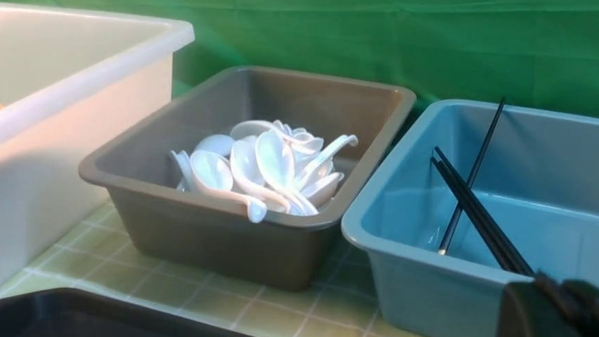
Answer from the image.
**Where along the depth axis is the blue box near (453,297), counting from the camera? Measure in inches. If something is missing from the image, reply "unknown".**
around 16.2 inches

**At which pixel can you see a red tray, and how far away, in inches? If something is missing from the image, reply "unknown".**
unknown

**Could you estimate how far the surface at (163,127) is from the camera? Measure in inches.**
around 23.4 inches

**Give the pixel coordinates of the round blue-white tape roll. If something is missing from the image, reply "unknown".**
unknown

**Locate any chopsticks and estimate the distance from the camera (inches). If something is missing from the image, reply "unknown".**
(477,213), 20.2 inches

